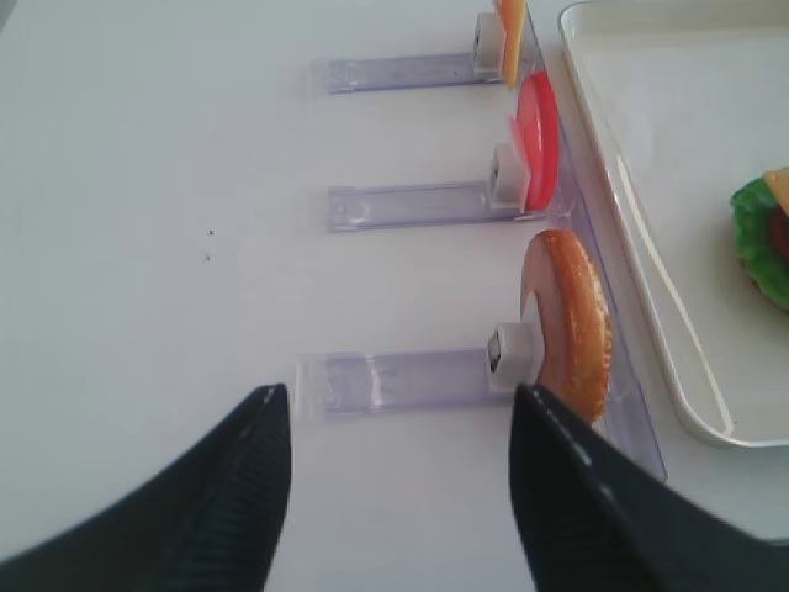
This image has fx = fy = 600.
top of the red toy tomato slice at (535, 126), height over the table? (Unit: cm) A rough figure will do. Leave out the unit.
8
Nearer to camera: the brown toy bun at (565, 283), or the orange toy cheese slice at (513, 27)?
brown toy bun
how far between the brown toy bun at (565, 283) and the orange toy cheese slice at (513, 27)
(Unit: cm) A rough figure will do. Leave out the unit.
24
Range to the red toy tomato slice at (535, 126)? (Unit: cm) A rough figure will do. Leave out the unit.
35
